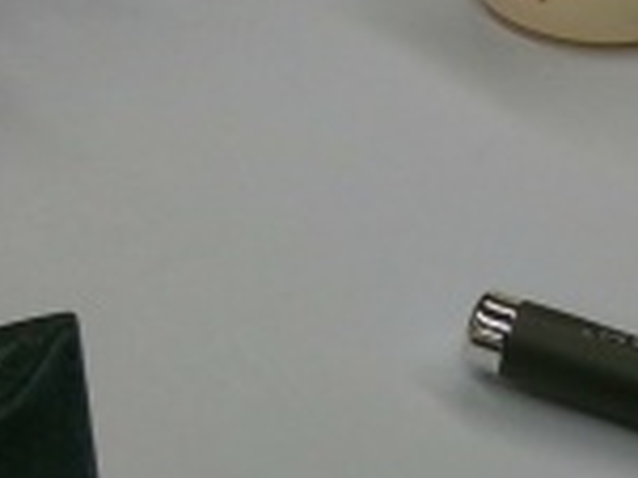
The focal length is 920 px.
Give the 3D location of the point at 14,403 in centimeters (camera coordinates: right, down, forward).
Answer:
(-2.3, 1.3, 7.6)

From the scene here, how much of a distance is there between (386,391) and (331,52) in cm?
16.7

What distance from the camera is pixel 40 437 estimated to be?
0.261ft

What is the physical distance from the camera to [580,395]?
193mm

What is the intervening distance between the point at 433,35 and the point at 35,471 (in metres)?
0.30

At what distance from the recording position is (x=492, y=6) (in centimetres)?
34.8

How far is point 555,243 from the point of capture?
252 mm

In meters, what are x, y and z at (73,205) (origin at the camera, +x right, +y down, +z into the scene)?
(-0.070, -0.009, 0.283)

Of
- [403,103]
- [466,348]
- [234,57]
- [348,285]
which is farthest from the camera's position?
[234,57]

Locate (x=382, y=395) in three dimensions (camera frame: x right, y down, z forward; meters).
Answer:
(0.015, 0.037, 0.215)

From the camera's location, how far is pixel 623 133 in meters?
0.29

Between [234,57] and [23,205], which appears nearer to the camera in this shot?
[23,205]

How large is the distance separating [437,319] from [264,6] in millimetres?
193

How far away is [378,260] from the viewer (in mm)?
253

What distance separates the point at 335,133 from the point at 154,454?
133mm

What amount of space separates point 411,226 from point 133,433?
0.10 m

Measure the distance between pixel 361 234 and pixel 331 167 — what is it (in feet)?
0.12

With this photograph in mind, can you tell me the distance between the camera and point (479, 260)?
0.818 ft

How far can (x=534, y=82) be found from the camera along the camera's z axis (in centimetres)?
32.0

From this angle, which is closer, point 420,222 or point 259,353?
point 259,353

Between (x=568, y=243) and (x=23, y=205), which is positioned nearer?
(x=568, y=243)

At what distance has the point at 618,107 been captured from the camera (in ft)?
0.99

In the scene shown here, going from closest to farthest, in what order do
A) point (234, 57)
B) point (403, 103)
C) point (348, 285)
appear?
point (348, 285) → point (403, 103) → point (234, 57)
